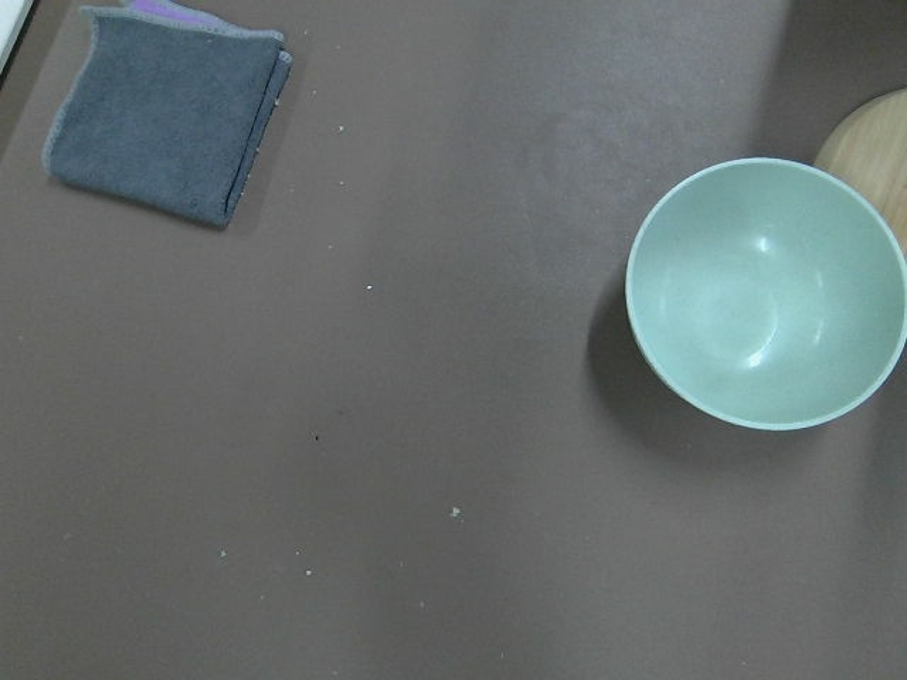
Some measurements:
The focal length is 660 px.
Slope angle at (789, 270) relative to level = 30°
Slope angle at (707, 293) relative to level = 7°
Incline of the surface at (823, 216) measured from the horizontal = 55°
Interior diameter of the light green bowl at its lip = 0.126 m
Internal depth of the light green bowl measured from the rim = 0.046 m
